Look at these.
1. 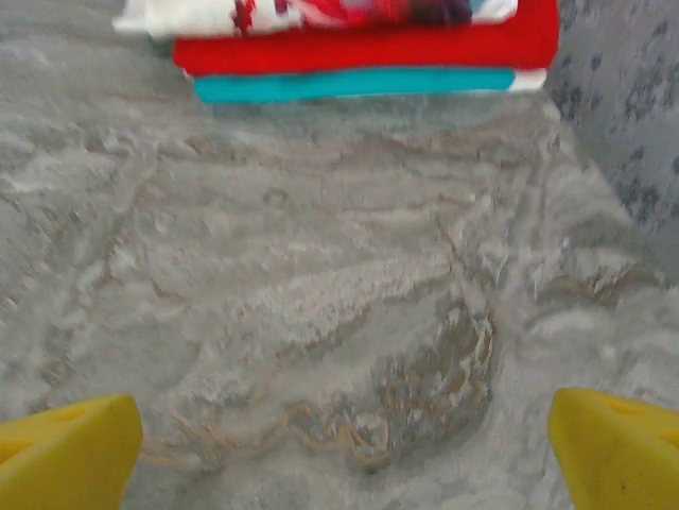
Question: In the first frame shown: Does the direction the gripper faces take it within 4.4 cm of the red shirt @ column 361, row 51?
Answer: No.

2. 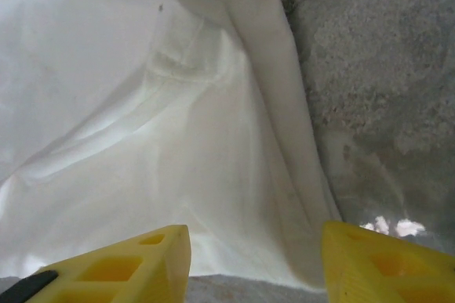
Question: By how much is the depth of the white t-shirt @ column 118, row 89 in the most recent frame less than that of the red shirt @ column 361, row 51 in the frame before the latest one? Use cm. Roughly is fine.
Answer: 11 cm.

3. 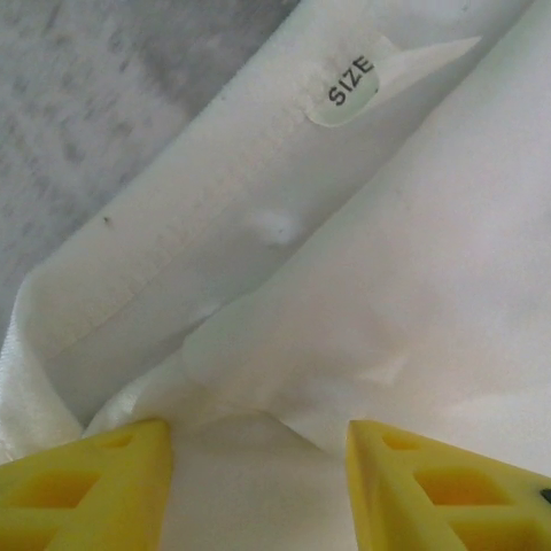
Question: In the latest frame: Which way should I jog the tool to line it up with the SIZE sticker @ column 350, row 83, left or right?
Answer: Right.

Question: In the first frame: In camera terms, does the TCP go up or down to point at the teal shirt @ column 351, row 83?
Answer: Up.

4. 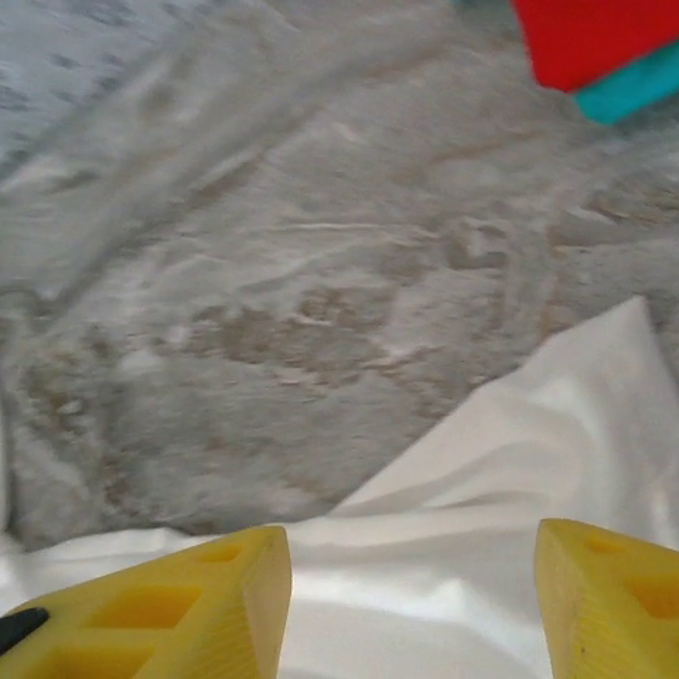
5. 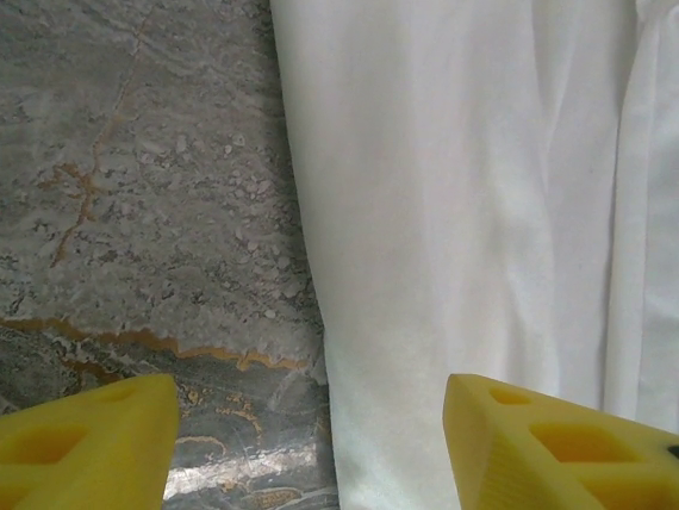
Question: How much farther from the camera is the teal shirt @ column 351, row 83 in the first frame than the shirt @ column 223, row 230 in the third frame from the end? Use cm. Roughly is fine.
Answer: 18 cm.

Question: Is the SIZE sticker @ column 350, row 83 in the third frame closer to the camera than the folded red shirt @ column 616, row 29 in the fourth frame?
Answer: Yes.

